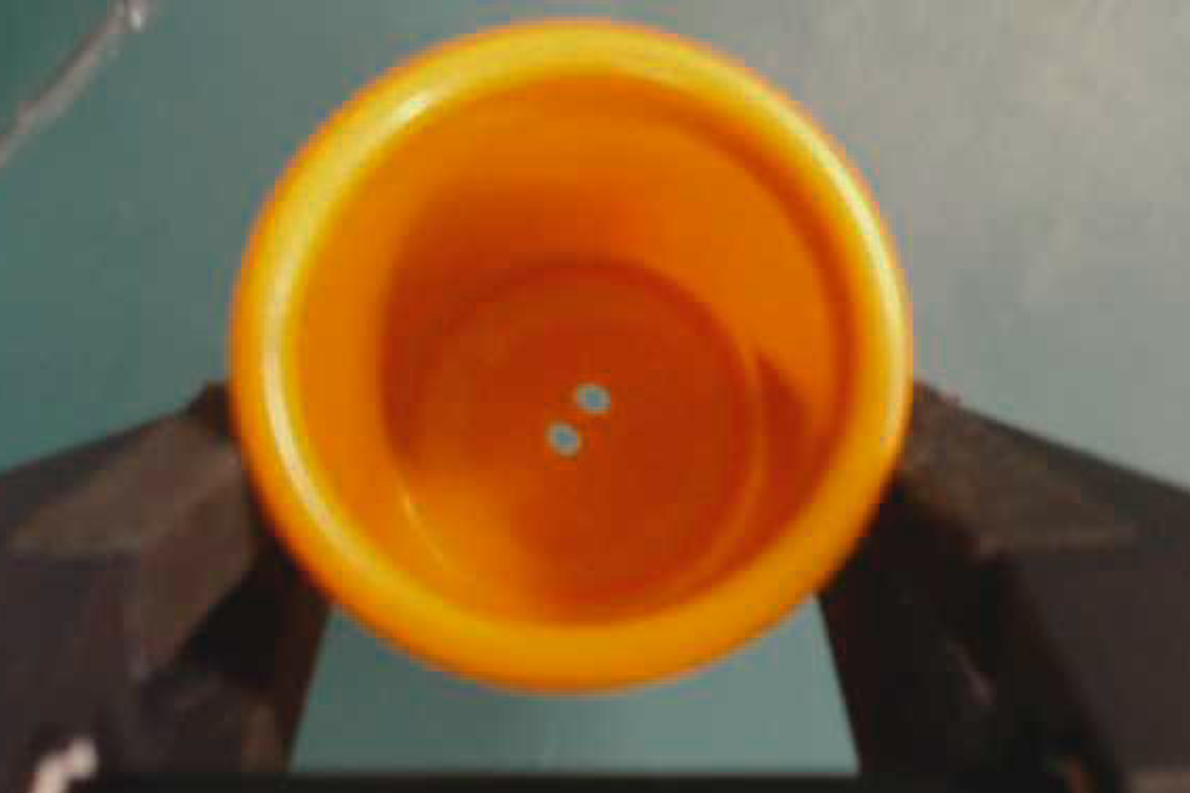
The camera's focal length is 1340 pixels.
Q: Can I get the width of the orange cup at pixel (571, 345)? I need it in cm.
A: 6 cm
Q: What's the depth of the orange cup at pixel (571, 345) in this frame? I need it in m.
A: 0.16 m
